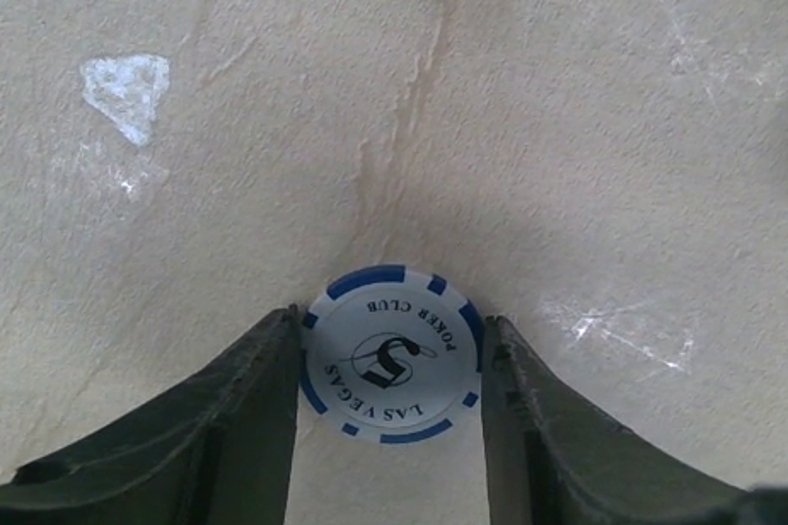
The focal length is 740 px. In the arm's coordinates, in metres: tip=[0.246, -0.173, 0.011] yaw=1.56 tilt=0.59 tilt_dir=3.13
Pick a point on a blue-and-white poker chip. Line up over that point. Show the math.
Blue-and-white poker chip: at (391, 323)
Going straight down, the gripper lands at: (391, 331)
Gap right in the image ≈ 0.000 m
Gap up in the image ≈ 0.004 m
Image right, in the arm's axes = (cos(yaw), sin(yaw)) = (cos(1.56), sin(1.56)) = (0.011, 1.000)
Image up, in the arm's axes = (-sin(yaw), cos(yaw)) = (-1.000, 0.011)
Move = gap right × image right + gap up × image up = 0.000 × (0.011, 1.000) + 0.004 × (-1.000, 0.011) = (-0.004, 0.000) m
Target = tip + move = (0.246, -0.173) + (-0.004, 0.000) = (0.242, -0.173) m
Distance to move = √((-0.004)² + 0.000²) = 0.004 m
Lined up before the move (within 0.02 m)? 0.004 < 0.02, so yes
